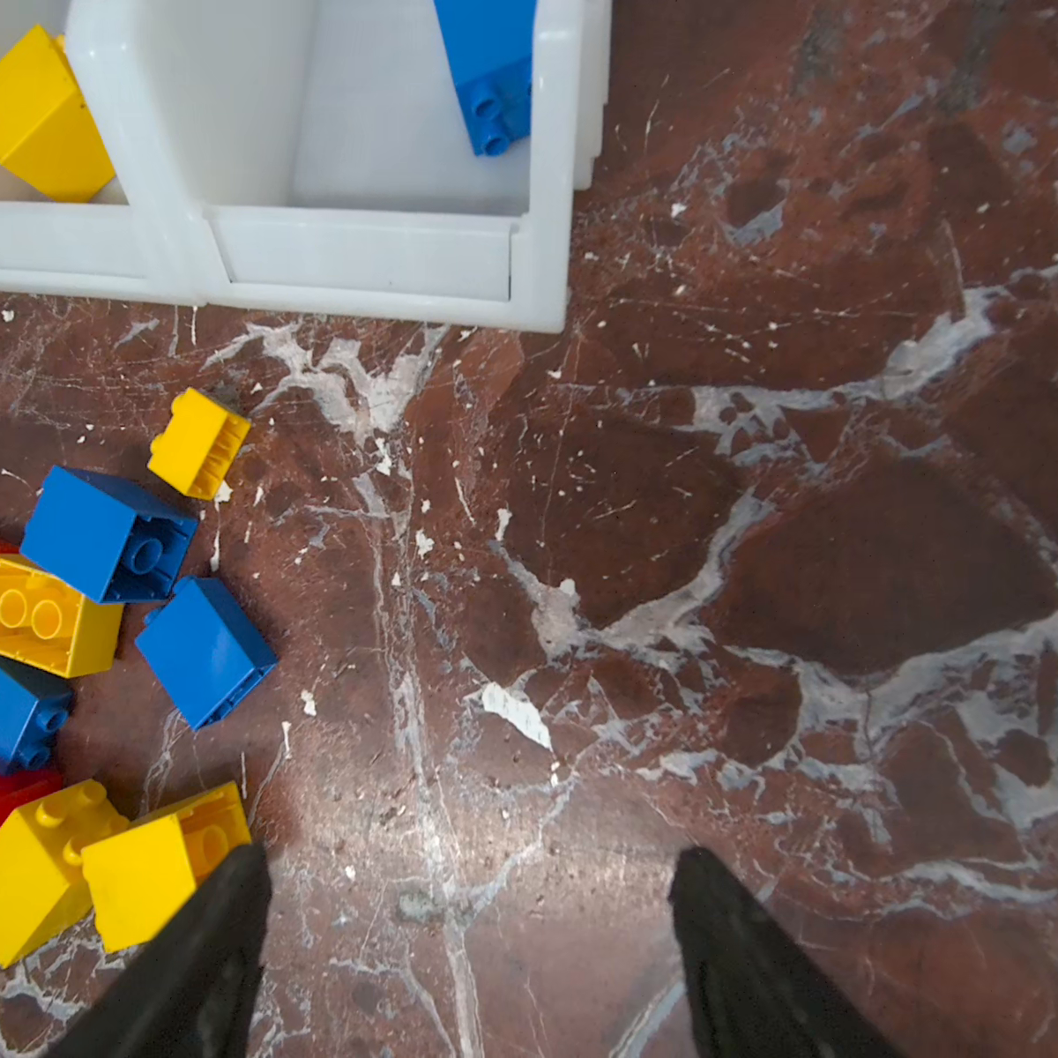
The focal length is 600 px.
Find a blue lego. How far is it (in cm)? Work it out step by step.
Pixel: (204, 648)
Endpoints: (168, 603), (240, 700)
Apparent span = sqrt((240 - 168)^2 + (700 - 603)^2) = 121 px
True span ≈ 4.1 cm
Distance = focal length * true span / apparent span = 600 * 4.1 / 121 = 20.3 cm
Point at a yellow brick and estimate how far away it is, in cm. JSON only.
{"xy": [22, 894], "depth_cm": 20.0}
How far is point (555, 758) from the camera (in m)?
0.19
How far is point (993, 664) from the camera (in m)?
0.17
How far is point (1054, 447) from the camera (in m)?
0.17
